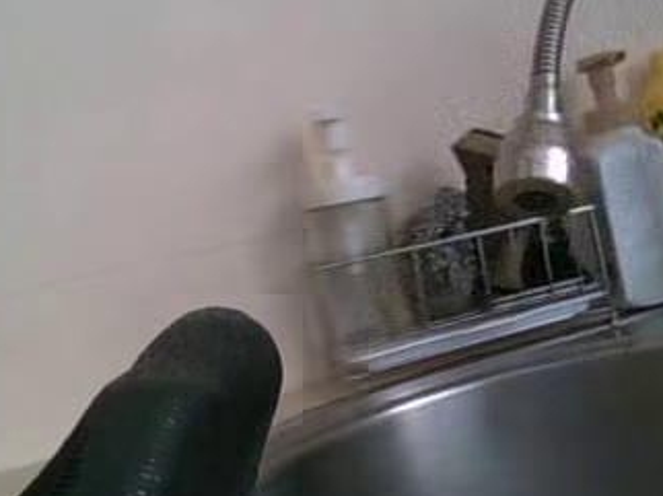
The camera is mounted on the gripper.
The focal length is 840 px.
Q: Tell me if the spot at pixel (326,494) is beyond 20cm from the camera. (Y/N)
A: Y
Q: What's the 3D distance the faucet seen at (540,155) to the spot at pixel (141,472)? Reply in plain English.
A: That's roughly 33.4cm.
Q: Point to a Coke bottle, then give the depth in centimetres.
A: This image doesn't seem to have a Coke bottle in it.
